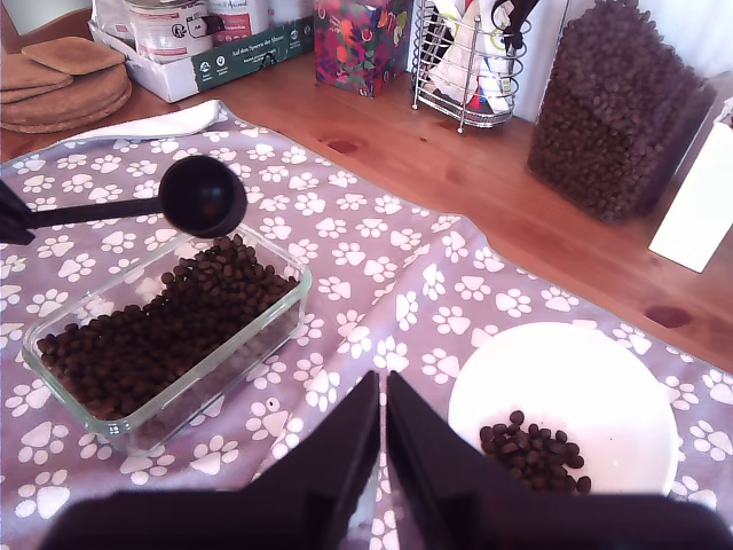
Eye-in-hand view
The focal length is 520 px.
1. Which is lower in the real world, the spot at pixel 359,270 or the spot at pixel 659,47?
The spot at pixel 359,270
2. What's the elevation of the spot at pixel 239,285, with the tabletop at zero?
0.037 m
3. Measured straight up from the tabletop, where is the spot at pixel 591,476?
0.041 m
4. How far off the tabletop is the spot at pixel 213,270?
0.043 m
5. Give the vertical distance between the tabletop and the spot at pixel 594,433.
0.045 m
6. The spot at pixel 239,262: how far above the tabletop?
0.044 m
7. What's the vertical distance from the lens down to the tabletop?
0.350 m
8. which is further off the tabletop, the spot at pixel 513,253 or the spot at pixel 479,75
The spot at pixel 479,75
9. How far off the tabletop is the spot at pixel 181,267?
0.043 m
